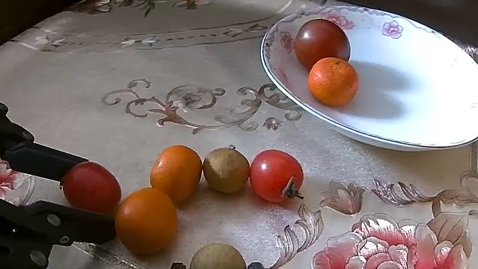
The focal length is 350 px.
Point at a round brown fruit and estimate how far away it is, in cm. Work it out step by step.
Position in the image: (225, 166)
Endpoints: (209, 153), (242, 187)
Apparent span = √((242 - 209)² + (187 - 153)²) = 47 px
Physical span ≈ 2.7 cm
Depth = focal length · physical span / apparent span = 350 · 2.7 / 47 = 20.1 cm
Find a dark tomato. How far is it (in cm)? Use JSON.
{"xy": [320, 38], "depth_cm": 23.2}
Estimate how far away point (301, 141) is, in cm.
22.7
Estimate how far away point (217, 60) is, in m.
0.290
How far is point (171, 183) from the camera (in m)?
0.187
